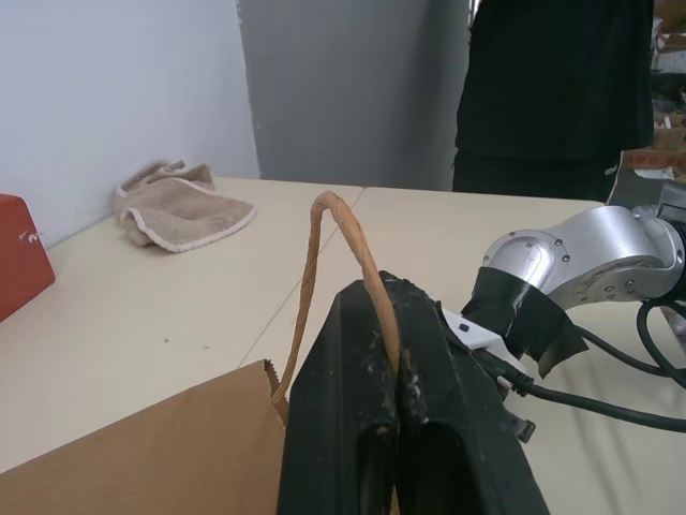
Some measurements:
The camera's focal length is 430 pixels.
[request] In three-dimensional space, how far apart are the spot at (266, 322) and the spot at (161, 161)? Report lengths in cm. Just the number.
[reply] 55.2
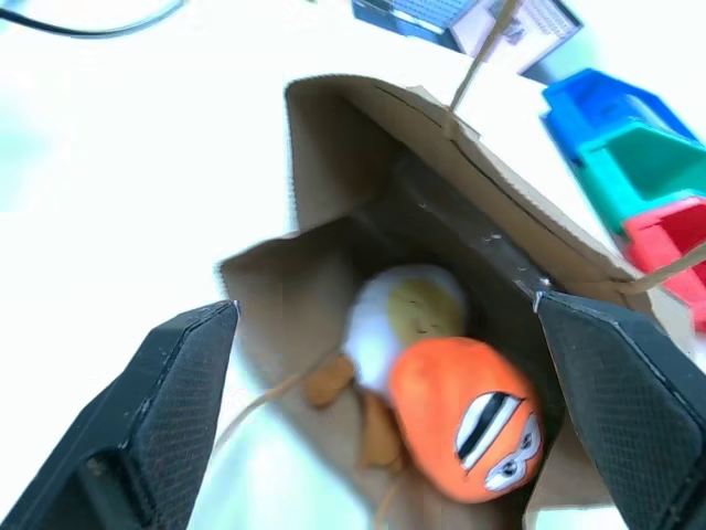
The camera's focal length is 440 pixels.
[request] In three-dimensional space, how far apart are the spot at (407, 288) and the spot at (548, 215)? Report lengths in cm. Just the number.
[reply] 12.0
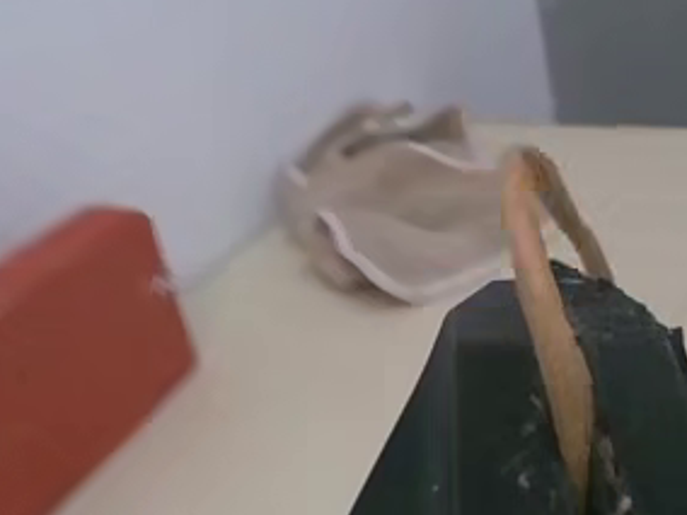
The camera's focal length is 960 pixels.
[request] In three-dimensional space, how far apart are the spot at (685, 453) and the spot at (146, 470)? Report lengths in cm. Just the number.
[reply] 57.5
